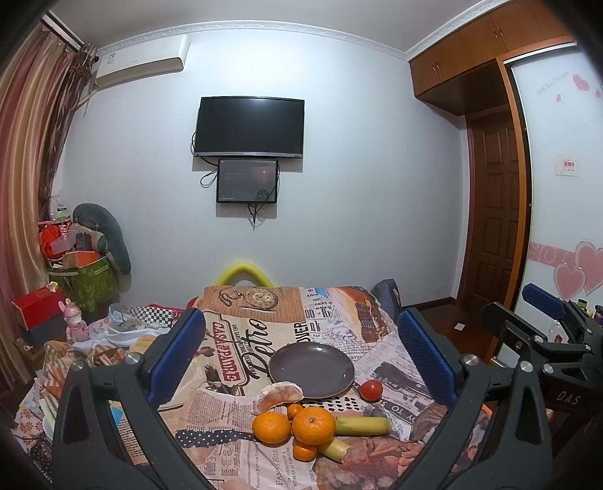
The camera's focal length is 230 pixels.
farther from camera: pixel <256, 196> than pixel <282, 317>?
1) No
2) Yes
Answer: 2
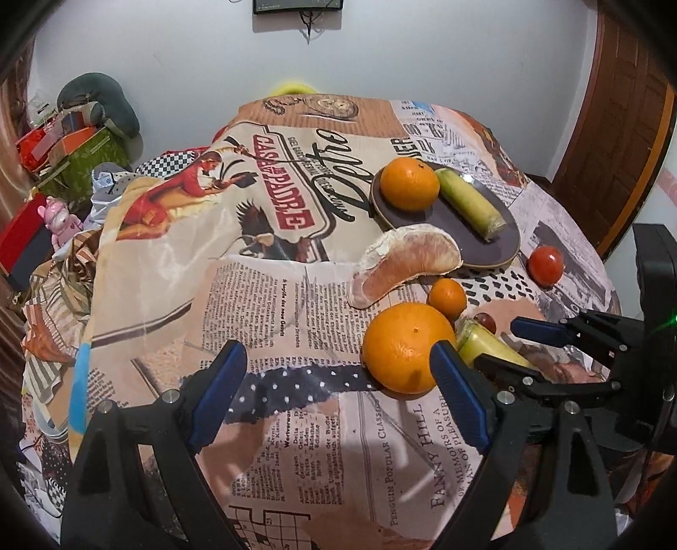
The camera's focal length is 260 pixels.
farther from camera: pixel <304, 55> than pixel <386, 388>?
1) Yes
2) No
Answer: 1
